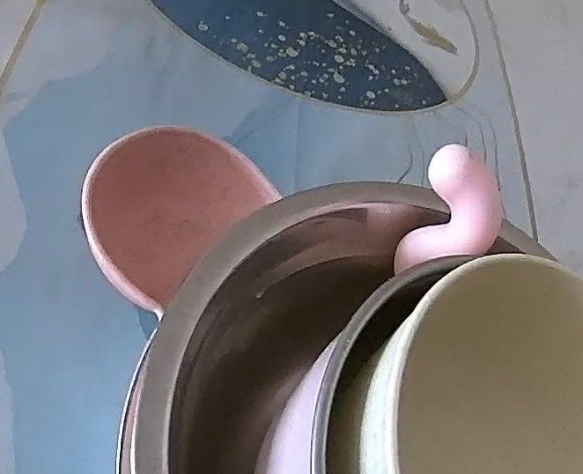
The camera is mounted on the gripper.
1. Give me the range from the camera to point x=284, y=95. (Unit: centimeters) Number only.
34.8
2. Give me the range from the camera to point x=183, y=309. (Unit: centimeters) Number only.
15.4
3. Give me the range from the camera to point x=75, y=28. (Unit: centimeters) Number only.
32.2
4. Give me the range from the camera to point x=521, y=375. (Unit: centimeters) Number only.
17.2
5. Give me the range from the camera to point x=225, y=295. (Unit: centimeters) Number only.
16.7
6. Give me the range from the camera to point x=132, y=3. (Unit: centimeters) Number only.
34.6
